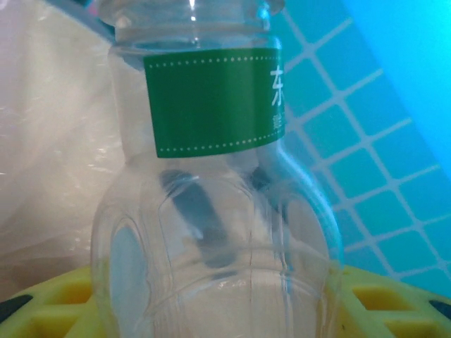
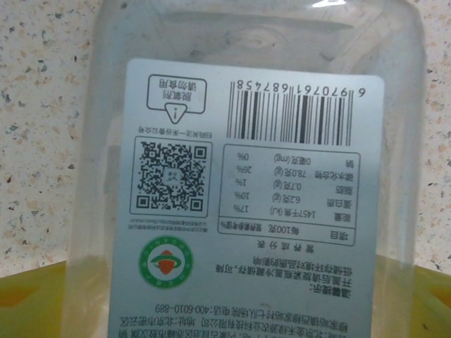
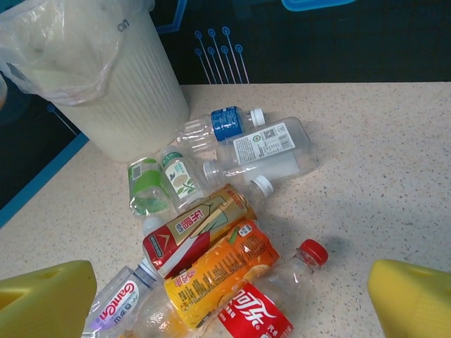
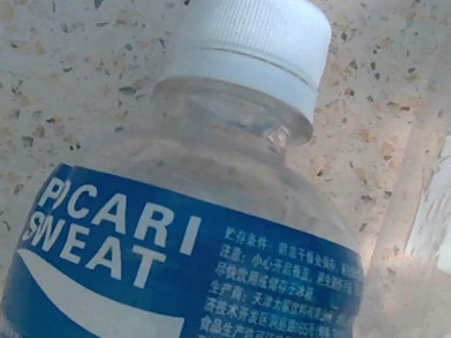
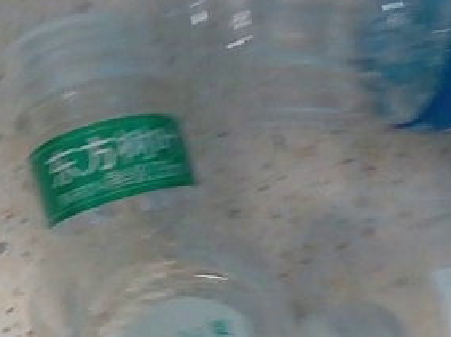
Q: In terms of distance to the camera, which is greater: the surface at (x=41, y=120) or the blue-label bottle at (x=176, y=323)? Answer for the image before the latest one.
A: surface at (x=41, y=120)
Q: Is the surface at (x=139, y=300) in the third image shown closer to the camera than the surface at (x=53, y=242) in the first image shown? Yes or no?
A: no
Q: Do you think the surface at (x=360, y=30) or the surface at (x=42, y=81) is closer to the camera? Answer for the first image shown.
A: surface at (x=42, y=81)
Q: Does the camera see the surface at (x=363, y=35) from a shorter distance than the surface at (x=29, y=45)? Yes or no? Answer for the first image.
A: no
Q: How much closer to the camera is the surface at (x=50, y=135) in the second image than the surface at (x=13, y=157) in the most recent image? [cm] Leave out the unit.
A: 6.8
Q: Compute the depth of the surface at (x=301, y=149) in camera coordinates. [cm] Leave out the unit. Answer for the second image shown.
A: 6.4
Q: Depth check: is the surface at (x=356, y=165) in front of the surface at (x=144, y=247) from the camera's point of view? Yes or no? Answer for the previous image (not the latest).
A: no
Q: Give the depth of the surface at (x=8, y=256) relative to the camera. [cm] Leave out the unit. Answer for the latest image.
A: 18.0
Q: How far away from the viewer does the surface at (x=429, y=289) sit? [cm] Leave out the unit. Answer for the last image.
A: 15.5
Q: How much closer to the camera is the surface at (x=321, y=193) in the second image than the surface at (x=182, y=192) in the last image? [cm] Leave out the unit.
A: 8.4
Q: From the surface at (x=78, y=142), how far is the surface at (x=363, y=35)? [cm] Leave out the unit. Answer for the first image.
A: 19.2
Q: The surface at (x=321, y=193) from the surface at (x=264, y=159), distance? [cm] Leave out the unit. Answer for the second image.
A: 1.6
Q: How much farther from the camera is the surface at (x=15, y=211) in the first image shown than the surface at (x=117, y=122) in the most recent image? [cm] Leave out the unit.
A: 3.4
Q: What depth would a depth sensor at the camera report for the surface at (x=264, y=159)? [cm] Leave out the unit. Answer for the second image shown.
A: 6.4
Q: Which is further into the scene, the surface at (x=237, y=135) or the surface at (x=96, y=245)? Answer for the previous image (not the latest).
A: surface at (x=237, y=135)
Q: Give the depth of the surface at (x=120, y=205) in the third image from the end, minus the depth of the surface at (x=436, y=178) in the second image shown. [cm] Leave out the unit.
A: 38.9
